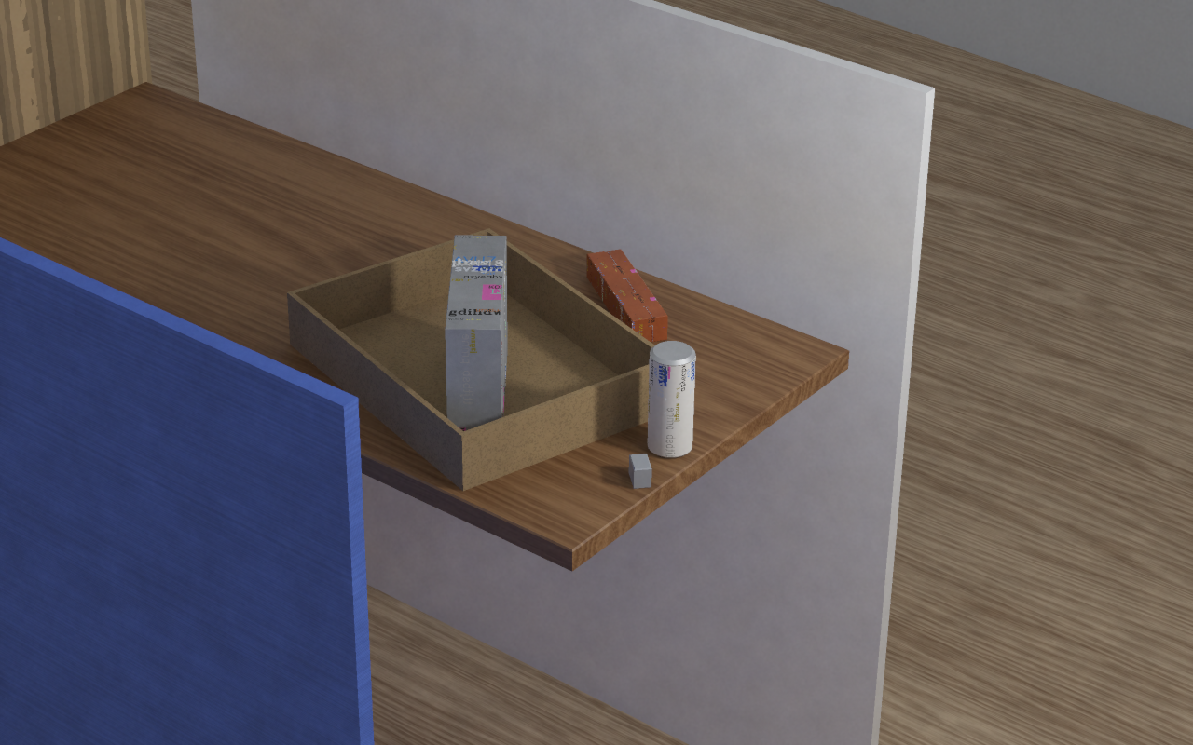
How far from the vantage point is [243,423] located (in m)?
2.476

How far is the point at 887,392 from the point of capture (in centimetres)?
333.7

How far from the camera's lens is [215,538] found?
8.489 feet

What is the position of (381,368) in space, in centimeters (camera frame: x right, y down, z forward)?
(-25.3, -0.5, 299.0)

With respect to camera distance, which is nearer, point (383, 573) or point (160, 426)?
point (160, 426)

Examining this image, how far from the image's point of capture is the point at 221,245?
11.164 ft

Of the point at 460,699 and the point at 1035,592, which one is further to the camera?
the point at 1035,592

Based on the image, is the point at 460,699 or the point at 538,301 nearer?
the point at 538,301

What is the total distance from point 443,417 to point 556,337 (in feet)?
1.108

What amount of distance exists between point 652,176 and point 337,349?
58.9 cm

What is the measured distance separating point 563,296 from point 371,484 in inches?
40.48

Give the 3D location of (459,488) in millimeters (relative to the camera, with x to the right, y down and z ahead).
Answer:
(-157, 133, 2909)

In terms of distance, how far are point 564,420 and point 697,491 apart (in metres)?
0.721

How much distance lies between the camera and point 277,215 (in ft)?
11.409

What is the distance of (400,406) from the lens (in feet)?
9.758

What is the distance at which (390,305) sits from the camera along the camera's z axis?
3243 millimetres

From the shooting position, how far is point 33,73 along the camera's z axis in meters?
3.655
